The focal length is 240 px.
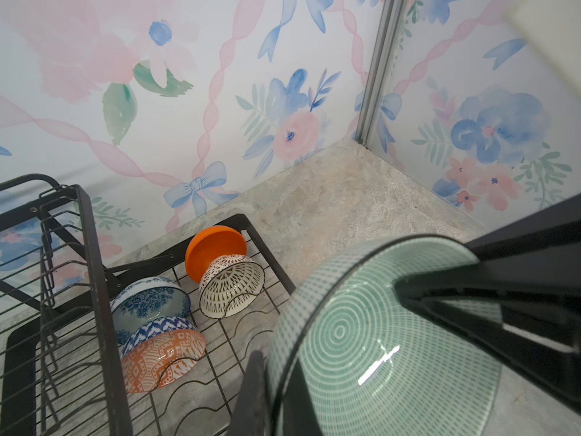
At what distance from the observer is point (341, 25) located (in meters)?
0.517

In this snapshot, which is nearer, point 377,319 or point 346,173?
point 377,319

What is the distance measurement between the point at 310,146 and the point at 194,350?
1.726 ft

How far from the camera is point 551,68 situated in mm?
420

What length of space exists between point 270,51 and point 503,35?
395 millimetres

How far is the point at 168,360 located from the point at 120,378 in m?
0.236

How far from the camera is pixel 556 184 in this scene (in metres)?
0.474

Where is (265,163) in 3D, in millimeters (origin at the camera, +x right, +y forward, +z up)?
(-65, 609, 127)

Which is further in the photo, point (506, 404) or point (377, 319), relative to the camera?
point (506, 404)

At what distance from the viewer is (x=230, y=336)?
40.2cm

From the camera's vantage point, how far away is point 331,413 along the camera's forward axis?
0.129 meters

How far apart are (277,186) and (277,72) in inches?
9.31

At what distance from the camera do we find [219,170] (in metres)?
0.537

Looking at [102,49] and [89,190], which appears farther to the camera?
[89,190]

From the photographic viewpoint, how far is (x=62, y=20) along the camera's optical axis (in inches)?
10.84

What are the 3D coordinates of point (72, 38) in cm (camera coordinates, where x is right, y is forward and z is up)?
(-27.2, 28.8, 20.9)

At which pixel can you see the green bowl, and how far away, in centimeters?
(363, 339), 14.6 centimeters

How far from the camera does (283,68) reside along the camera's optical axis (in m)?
0.490
